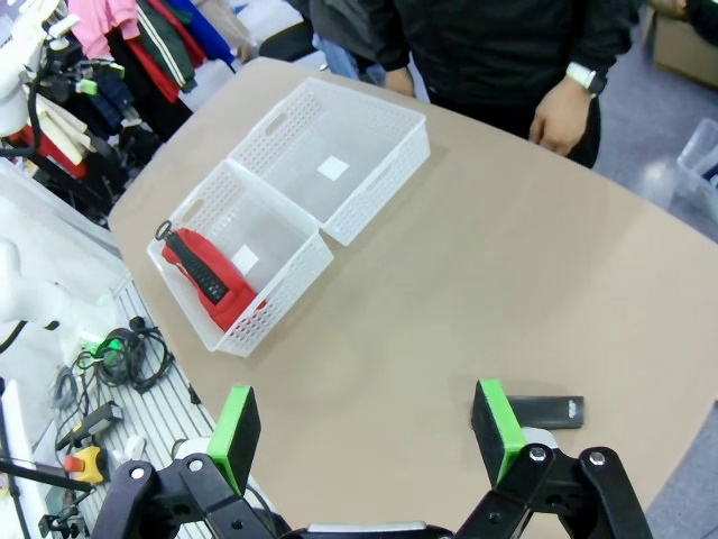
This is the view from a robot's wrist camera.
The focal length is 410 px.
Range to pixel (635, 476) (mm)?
311

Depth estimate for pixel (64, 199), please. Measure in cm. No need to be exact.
241

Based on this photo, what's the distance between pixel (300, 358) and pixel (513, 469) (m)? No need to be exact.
0.46

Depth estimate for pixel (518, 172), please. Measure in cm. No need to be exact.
52

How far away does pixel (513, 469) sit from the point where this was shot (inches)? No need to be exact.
3

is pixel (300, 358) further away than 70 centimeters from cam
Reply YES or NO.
NO

